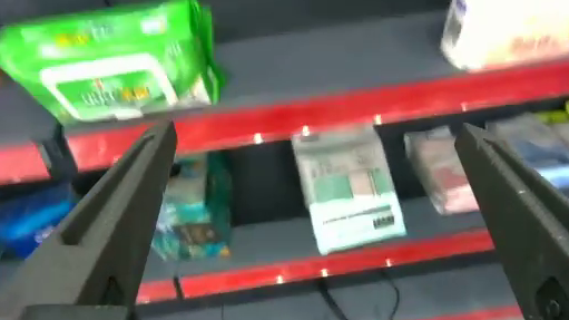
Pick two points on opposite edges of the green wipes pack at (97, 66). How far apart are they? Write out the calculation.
True size ≈ 21.1 cm
Endpoints: (16, 80), (212, 47)
Size in pixels = √((212 - 16)² + (80 - 47)²) = 199 px
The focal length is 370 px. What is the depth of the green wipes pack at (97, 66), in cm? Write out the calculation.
Depth = focal length · true size / size in pixels = 370 · 21.1 / 199 = 39.2 cm
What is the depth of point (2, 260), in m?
0.884
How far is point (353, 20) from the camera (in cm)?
52.9
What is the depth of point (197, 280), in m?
0.779
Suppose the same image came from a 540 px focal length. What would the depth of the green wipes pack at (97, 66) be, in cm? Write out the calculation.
Depth = focal length · true size / size in pixels = 540 · 21.1 / 199 = 57.3 cm
